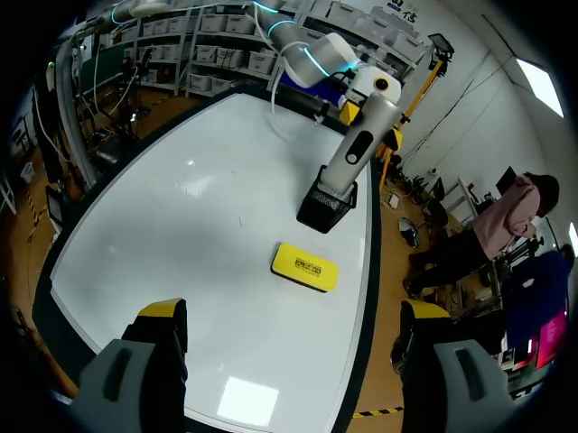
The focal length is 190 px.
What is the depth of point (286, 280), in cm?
30.3
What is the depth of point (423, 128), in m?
1.855
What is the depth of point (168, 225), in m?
0.278
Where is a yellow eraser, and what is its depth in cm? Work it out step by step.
Position in the image: (293, 263)
Edges: (300, 284), (312, 254)
Size in pixels = √((312 - 300)² + (284 - 254)²) = 32 px
Real size ≈ 5.4 cm
Distance = focal length · real size / size in pixels = 190 · 5.4 / 32 = 32.1 cm
